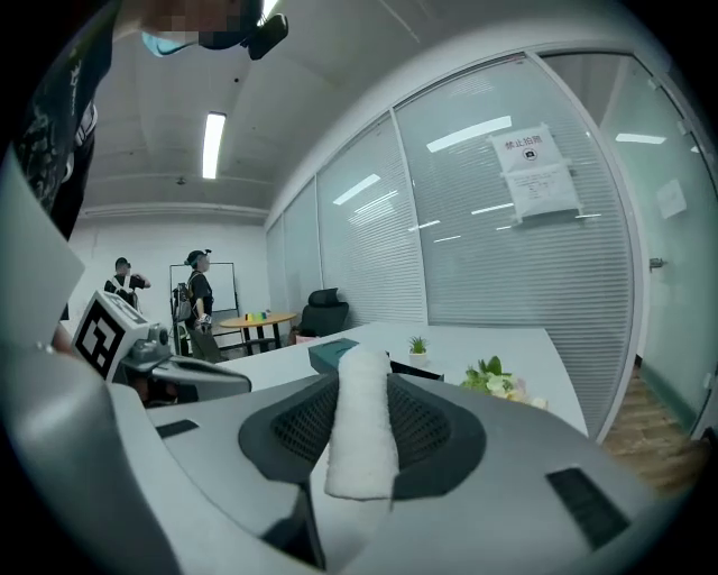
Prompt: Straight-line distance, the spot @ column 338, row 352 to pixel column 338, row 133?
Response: 2143 mm.

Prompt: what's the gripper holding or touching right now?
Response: it seems to be holding a white, fuzzy, roll-shaped thing between its dark pads.

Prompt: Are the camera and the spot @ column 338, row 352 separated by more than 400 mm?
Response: Yes.

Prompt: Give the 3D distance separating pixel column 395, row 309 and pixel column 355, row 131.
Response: 1640 mm.

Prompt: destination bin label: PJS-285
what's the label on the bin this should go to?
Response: it's PJS-285

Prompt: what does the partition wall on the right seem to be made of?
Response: it looks like glass panels set in pale frames, with blinds behind them.

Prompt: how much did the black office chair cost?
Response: i can't tell its price from the photo.

